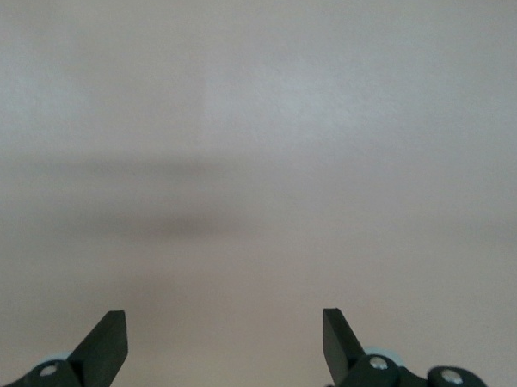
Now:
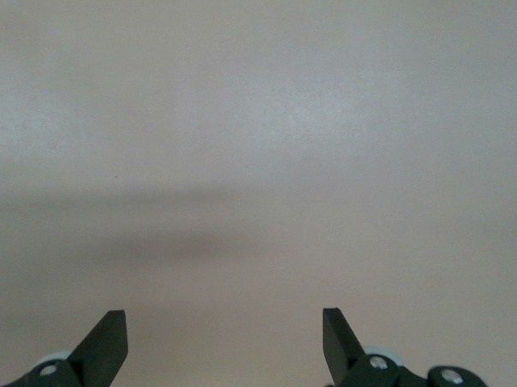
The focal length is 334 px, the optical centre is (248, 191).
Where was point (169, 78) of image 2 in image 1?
[197, 67]
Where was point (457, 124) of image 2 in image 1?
[510, 136]
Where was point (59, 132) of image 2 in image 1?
[72, 119]
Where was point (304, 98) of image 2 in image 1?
[345, 98]
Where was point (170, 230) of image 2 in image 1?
[190, 234]
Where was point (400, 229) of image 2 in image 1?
[436, 245]
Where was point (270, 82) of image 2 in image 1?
[310, 77]
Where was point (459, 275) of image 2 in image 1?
[494, 297]
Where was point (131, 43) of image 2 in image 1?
[157, 24]
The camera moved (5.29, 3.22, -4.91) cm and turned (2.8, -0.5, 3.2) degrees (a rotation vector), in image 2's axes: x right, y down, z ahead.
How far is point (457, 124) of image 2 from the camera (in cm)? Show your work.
In image 1: (510, 136)
Lens distortion: small
Without the rotation = (510, 136) rotated by (-2.8, 0.5, -3.2) degrees = (510, 138)
Disparity in x = 510 - 457 = 53 px
Pixels from centre = 510 - 248 = 262 px
Depth = (focal length * move right - pixels from centre * move ahead) / disparity = (334 * 5.29 - 262 * (-4.91)) / 53 = (1766.86 - (-1286.42)) / 53 = 3053.28 / 53 = 57.6 cm
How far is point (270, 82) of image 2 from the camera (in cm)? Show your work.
In image 1: (310, 77)
Lens distortion: small
Without the rotation = (310, 77) rotated by (-2.8, 0.5, -3.2) degrees = (306, 91)
Disparity in x = 306 - 270 = 36 px
Pixels from centre = 306 - 248 = 58 px
Depth = (focal length * move right - pixels from centre * move ahead) / disparity = (334 * 5.29 - 58 * (-4.91)) / 36 = (1766.86 - (-284.78)) / 36 = 2051.64 / 36 = 57.0 cm
